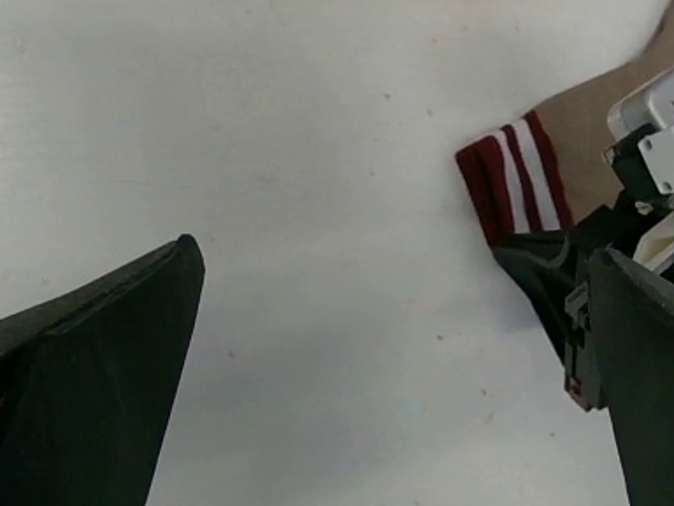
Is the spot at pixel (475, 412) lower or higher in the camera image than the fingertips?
lower
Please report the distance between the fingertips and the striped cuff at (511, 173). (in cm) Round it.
24 centimetres
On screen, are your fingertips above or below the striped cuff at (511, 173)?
below
